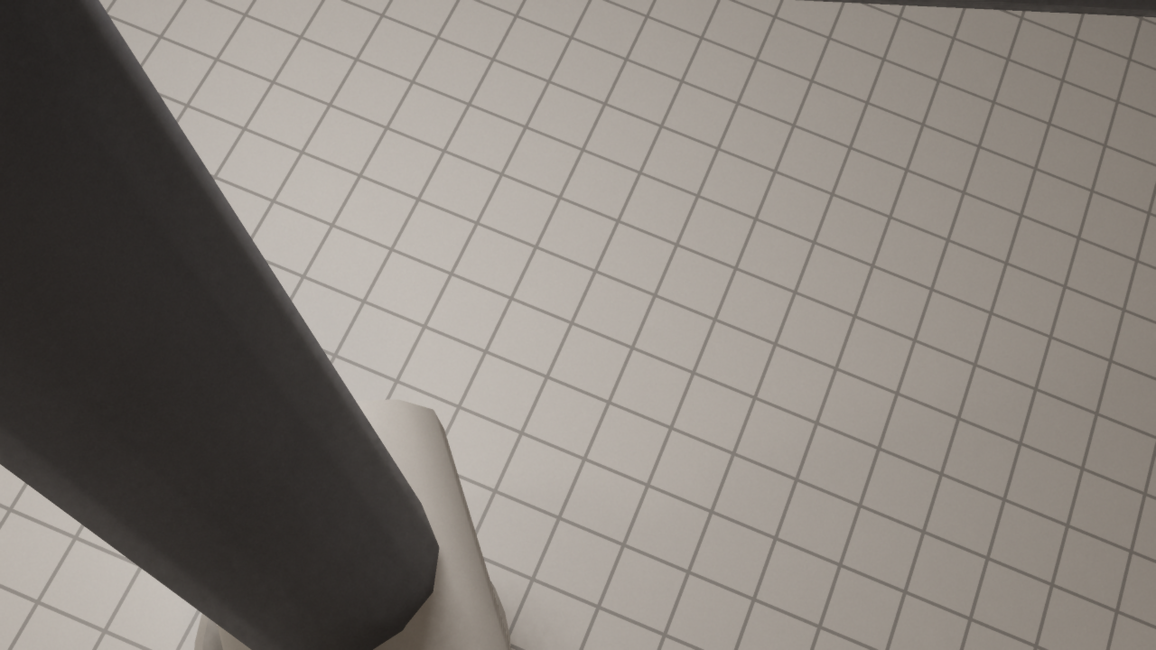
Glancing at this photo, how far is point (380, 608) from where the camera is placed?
54.7 cm

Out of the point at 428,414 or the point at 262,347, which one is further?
the point at 428,414

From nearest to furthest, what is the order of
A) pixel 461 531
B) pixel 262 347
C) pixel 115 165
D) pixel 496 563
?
pixel 115 165, pixel 262 347, pixel 461 531, pixel 496 563

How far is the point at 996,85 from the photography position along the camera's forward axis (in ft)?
3.095

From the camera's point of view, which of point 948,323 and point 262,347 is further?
point 948,323

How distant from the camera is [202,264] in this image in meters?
0.344

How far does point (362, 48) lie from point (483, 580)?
38.9cm

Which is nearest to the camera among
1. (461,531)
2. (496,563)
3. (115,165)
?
(115,165)

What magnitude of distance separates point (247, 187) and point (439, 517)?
12.03 inches

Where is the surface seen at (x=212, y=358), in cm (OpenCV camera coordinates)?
(-8.2, 0.8, 36.3)

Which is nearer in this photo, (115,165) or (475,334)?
(115,165)

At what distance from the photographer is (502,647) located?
608mm

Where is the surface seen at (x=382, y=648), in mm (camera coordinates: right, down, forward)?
(-70, 115, 575)

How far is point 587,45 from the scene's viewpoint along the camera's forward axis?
3.024 ft

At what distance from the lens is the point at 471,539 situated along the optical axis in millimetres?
627

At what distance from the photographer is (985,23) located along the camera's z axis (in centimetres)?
96.4

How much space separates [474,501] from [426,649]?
21.1cm

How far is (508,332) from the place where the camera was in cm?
83.2

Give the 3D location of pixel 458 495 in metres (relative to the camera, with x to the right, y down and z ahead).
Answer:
(-0.047, 0.067, 0.635)

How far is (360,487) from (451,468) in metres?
0.157

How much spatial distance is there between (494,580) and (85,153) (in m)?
0.510

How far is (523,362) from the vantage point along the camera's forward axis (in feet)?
2.709

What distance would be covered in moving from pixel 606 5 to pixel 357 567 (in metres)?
0.510
